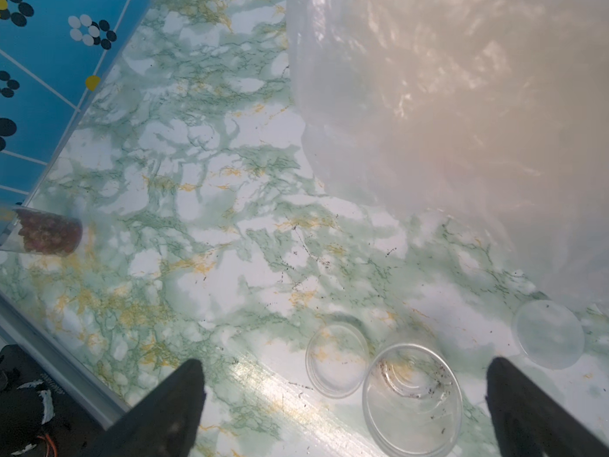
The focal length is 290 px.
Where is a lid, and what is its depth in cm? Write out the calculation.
Position in the image: (337, 349)
Endpoints: (306, 360), (368, 360)
Apparent span = 368 − 306 = 62 px
Physical span ≈ 6.6 cm
Distance = focal length × physical span / apparent span = 290 × 6.6 / 62 = 30.9 cm
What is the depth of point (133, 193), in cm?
41.7
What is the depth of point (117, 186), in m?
0.427
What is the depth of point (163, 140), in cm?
43.1
